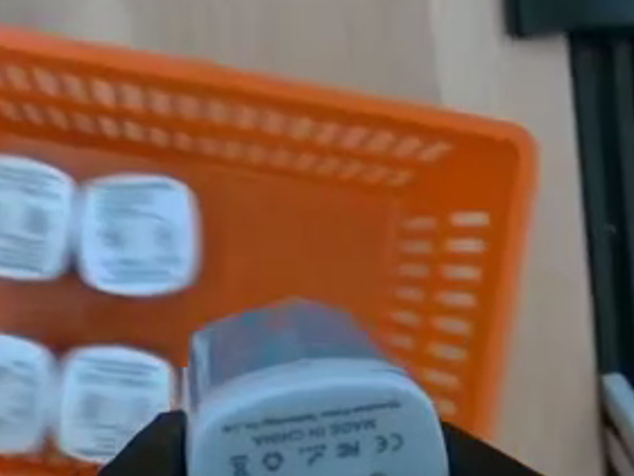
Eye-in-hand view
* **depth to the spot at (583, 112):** 24.5 cm.
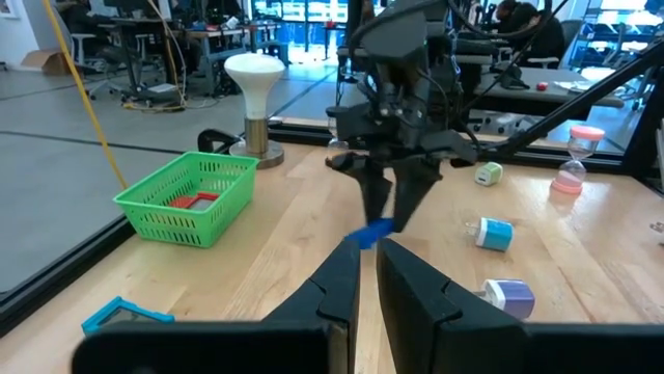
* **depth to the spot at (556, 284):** 33.6 cm.
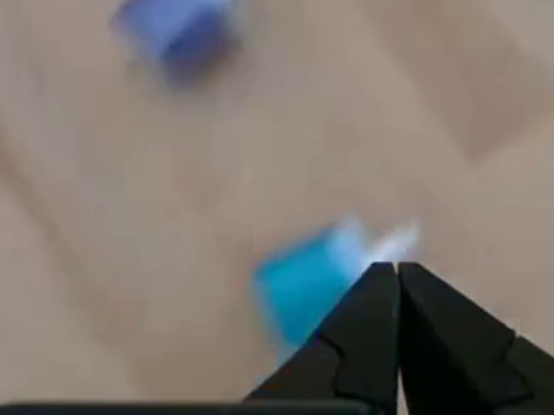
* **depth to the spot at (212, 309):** 20.4 cm.
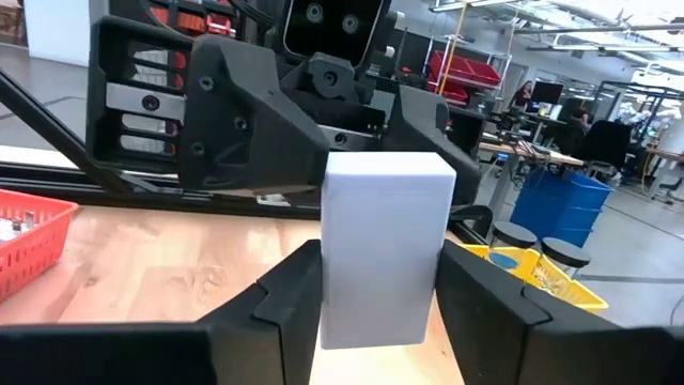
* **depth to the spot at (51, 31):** 397.1 cm.
